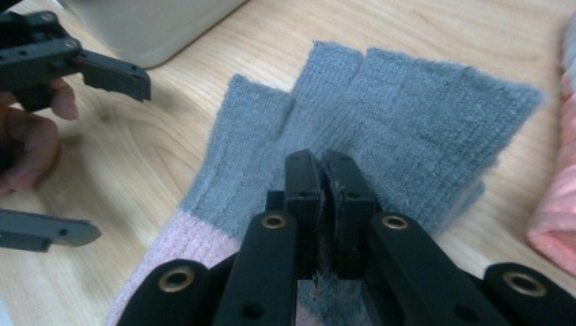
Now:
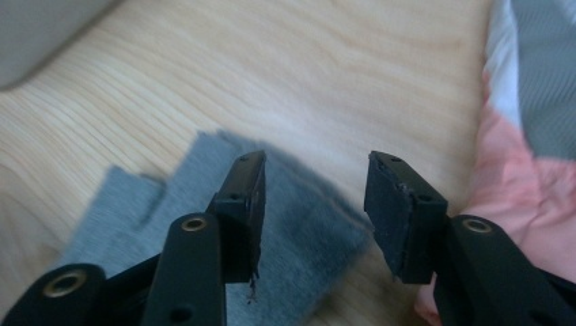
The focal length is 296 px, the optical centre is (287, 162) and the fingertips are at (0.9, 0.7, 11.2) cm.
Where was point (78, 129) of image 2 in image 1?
[214, 101]
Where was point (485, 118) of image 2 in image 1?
[567, 112]
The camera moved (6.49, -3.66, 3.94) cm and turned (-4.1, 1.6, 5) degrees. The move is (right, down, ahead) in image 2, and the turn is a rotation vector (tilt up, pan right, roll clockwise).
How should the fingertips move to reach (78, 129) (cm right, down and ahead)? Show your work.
Same point in image 1: (214, 101)
Lens distortion: small
With the camera's turn undone = (214, 101) rotated by (4.1, -1.6, -5) degrees = (198, 85)
Parallax in x = 198 − 78 = 120 px
Pixels from centre = 198 − 287 = -89 px
Depth = (focal length × move right − pixels from centre × move ahead) / parallax = (296 × 6.49 − (-89) × 3.94) / 120 = (1921.04 − (-350.66)) / 120 = 2271.7 / 120 = 18.9 cm
Right of the camera ≈ -13.5 cm
Down from the camera ≈ -2.1 cm
Offset = (right, down, depth) − fingertips = (-13.5, -2.1, 18.9) − (0.9, 0.7, 11.2) = (-14.4, -2.8, 7.7) cm
Between the fingers? no
